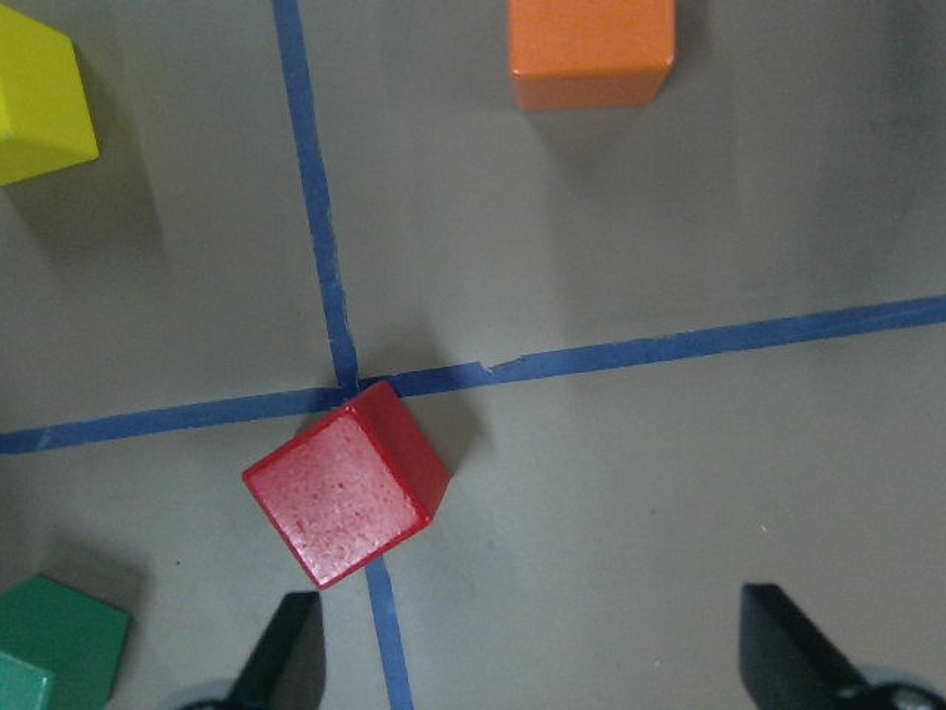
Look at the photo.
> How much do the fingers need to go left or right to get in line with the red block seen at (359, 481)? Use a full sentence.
Centering the tool tip on the red block seen at (359, 481) calls for a sideways translation of 51 millimeters left.
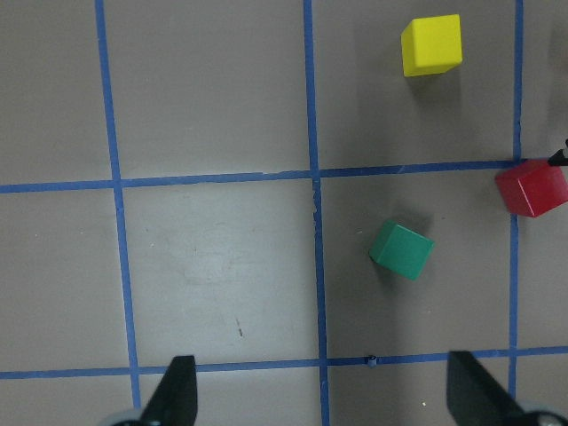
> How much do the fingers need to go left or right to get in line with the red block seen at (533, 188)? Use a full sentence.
Centering the tool tip on the red block seen at (533, 188) calls for a sideways translation of 254 millimeters right.
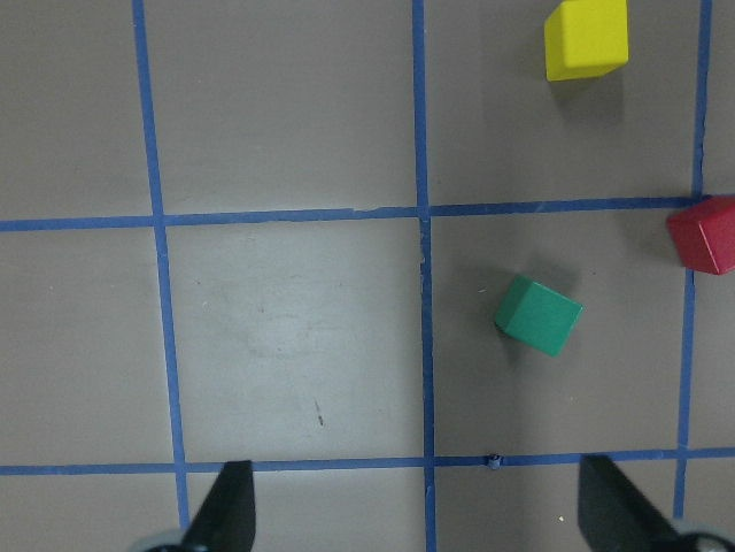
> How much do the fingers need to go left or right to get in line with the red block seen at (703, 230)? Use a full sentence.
Centering the tool tip on the red block seen at (703, 230) calls for a sideways translation of 253 millimeters right.
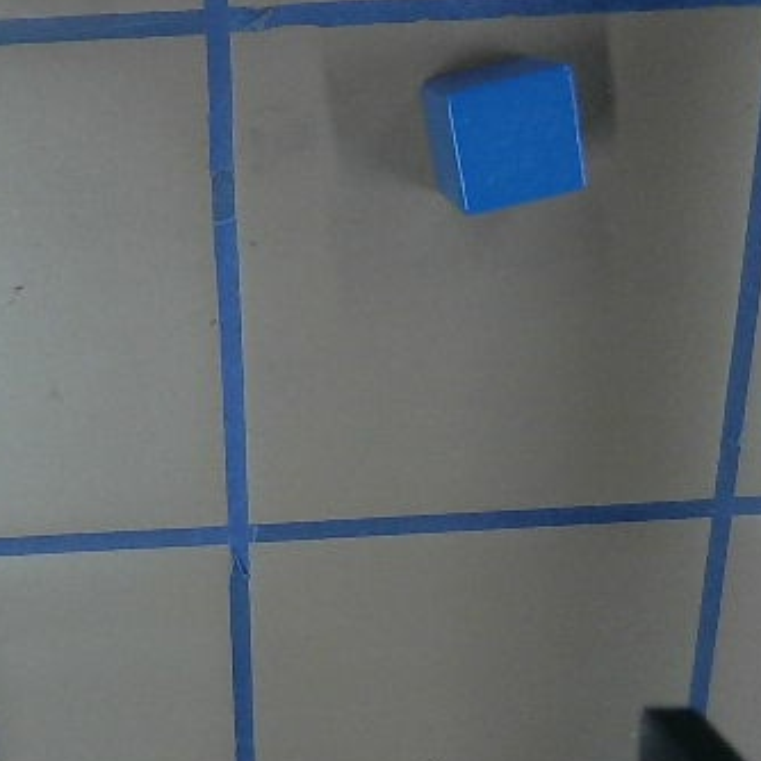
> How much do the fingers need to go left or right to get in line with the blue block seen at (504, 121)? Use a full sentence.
Centering the tool tip on the blue block seen at (504, 121) calls for a sideways translation of 91 millimeters right.
